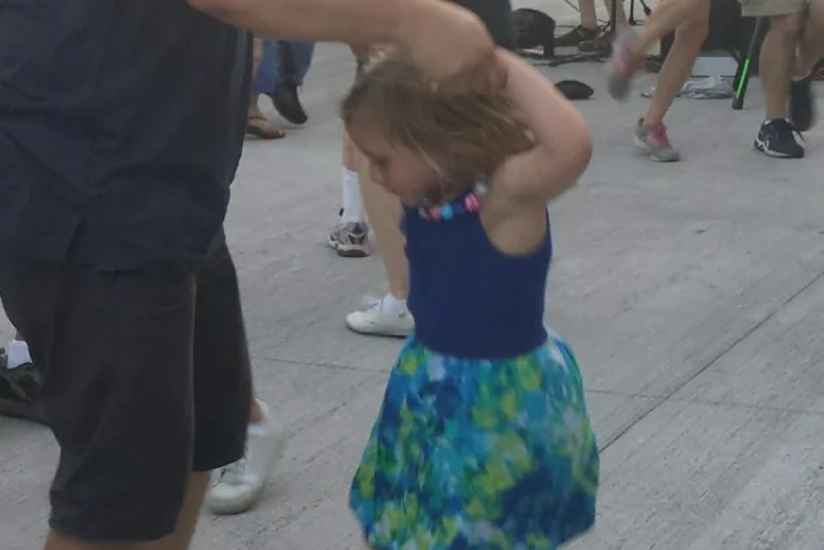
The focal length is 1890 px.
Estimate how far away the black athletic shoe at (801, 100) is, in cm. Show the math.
Opposite edges: (803, 77), (802, 134)
True size across the line of sight ≈ 25.1 cm
Size in the image = √((803 - 802)² + (134 - 77)²) = 57 px
Distance from the camera = focal length · true size / size in the image = 1890 · 25.1 / 57 = 832.3 cm
